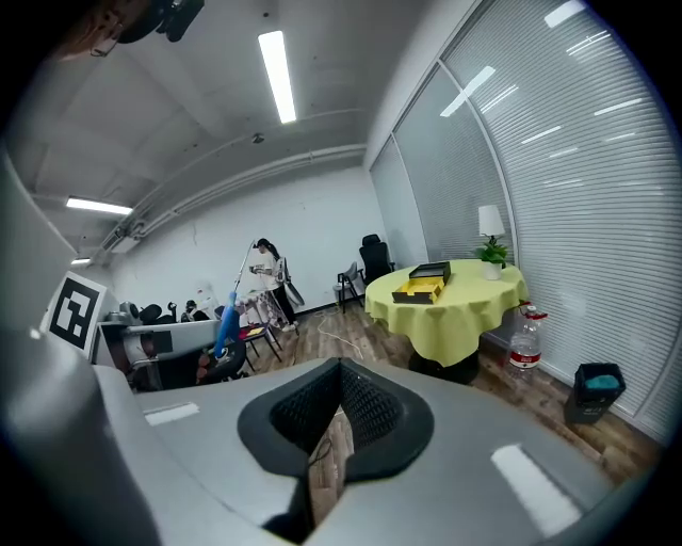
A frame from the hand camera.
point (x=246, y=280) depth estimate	9.5 ft
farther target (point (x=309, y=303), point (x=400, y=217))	point (x=309, y=303)
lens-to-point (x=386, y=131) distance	5.7 ft
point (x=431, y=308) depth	2.0 ft
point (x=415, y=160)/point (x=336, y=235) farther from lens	point (x=336, y=235)
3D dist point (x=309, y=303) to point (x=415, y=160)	9.5 ft
